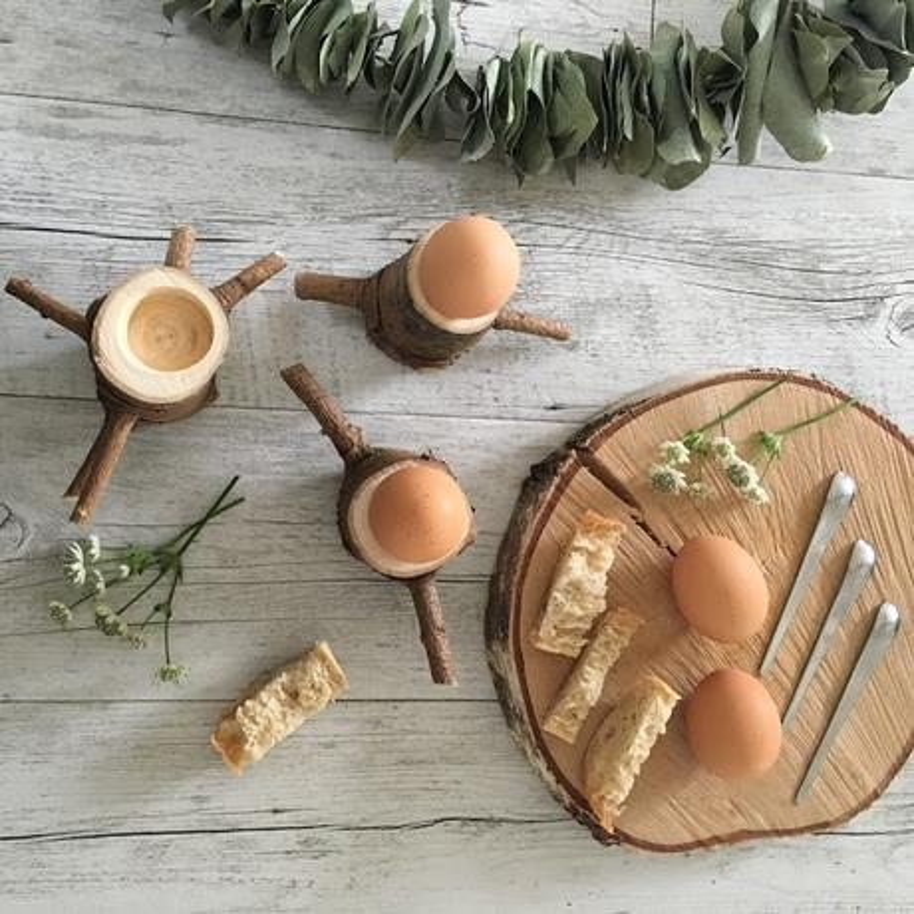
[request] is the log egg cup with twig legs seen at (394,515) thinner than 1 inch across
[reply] No
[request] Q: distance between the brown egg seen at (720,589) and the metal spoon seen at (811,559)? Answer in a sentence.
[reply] The 3D distance between the brown egg seen at (720,589) and the metal spoon seen at (811,559) comes to 2.9 inches.
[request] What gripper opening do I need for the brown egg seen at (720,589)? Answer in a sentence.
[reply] To grasp the brown egg seen at (720,589), the gripper must open about 1.8 inches.
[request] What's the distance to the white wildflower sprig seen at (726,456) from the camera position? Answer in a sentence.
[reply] Seen from the camera, the white wildflower sprig seen at (726,456) lies at a depth of 40.6 inches.
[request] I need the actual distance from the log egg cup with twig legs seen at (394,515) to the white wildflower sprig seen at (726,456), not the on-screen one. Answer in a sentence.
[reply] The log egg cup with twig legs seen at (394,515) and the white wildflower sprig seen at (726,456) are 7.5 inches apart.
